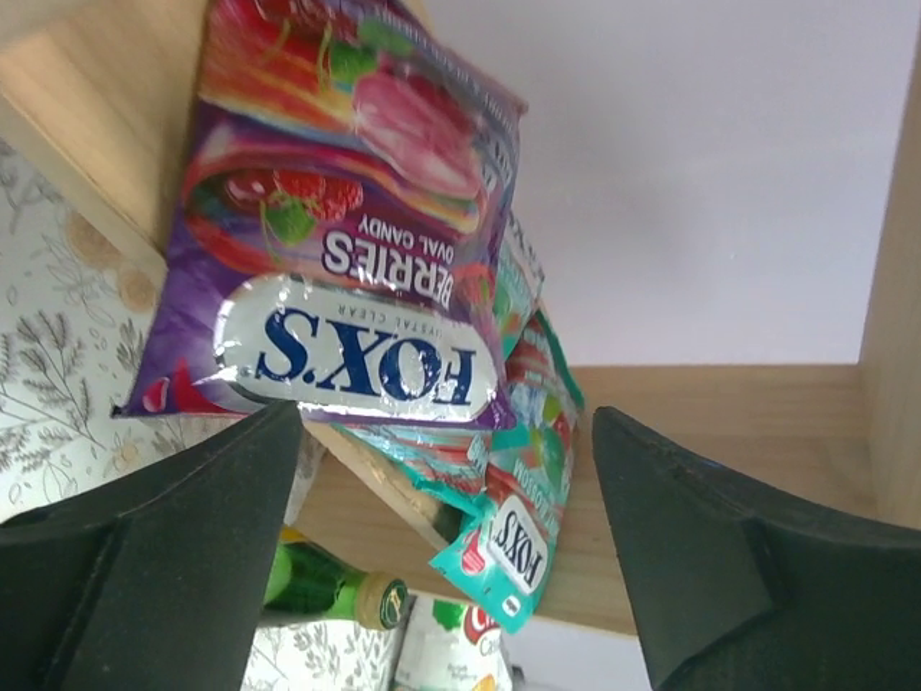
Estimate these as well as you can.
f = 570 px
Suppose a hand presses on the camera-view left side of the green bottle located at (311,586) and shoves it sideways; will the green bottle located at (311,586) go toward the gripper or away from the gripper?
toward the gripper
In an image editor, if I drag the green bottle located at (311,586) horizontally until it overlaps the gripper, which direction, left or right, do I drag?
right
